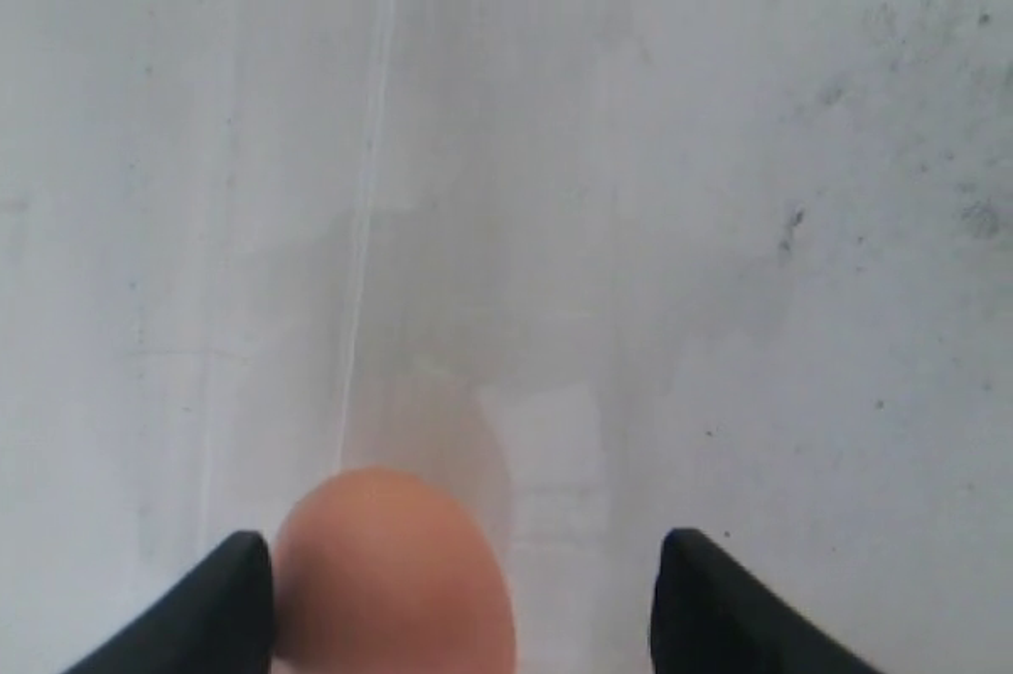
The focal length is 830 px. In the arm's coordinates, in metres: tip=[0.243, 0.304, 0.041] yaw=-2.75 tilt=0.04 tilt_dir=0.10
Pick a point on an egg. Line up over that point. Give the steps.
Egg: at (395, 631)
Spot straight below the gripper: (469, 554)
Offset right in the picture ≈ -0.010 m
Offset up in the picture ≈ -0.007 m
Picture right, in the arm's axes = (cos(yaw), sin(yaw)) = (cos(-2.75), sin(-2.75)) = (-0.924, -0.382)
Picture up, in the arm's axes = (-sin(yaw), cos(yaw)) = (0.382, -0.924)
Move = offset right * picture right + offset up * picture up = -0.010 * (-0.924, -0.382) + (-0.007) * (0.382, -0.924) = (0.007, 0.010) m
New position = tip + move = (0.243, 0.304) + (0.007, 0.010) = (0.250, 0.314) m
Distance to move = sqrt(0.007^2 + 0.010^2) = 0.012 m
Already lined up (within 0.02 m)? 0.012 < 0.02, so yes
